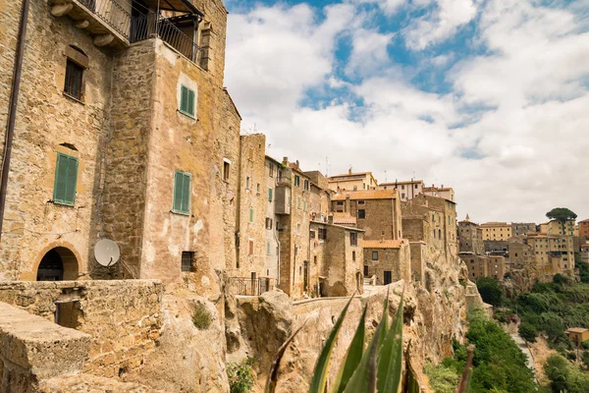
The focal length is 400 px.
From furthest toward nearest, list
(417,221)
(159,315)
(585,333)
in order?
(585,333) > (417,221) > (159,315)

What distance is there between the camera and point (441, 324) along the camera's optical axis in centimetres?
4647

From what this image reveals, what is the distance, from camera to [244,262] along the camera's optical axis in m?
23.1

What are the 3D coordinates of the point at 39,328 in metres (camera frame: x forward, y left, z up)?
(4.85, 3.12, -1.62)

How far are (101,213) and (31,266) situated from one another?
7.63 ft

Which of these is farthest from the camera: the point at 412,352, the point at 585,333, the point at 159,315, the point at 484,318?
the point at 585,333

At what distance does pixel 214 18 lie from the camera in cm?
1669

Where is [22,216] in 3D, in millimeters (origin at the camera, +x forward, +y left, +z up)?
(8984, 6183, -457)

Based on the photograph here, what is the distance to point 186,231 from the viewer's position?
11977mm

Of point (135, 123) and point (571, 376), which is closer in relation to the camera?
point (135, 123)

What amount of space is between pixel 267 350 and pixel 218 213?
6461 millimetres

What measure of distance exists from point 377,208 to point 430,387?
20.0 meters

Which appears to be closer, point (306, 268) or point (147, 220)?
point (147, 220)

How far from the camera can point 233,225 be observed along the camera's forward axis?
21.9 meters

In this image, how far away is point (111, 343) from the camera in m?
7.28

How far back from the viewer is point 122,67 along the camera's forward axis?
11.7 m

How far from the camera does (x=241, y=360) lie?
16562 millimetres

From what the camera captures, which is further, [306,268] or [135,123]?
[306,268]

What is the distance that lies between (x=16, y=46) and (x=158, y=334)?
7246mm

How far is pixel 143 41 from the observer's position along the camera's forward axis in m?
11.6

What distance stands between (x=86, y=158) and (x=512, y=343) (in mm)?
67313

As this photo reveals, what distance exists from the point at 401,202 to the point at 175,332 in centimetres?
5392

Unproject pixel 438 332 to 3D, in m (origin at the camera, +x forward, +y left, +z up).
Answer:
(44.25, -16.08, -15.20)
